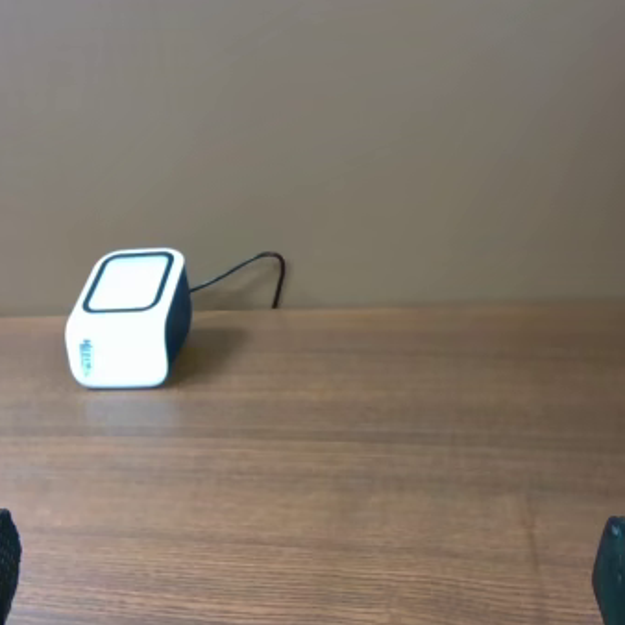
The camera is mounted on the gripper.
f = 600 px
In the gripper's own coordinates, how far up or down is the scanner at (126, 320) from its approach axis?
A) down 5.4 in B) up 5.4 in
A)
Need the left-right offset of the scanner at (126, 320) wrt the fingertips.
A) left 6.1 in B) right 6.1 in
A)
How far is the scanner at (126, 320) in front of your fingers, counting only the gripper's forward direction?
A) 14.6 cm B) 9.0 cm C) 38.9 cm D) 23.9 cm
C)
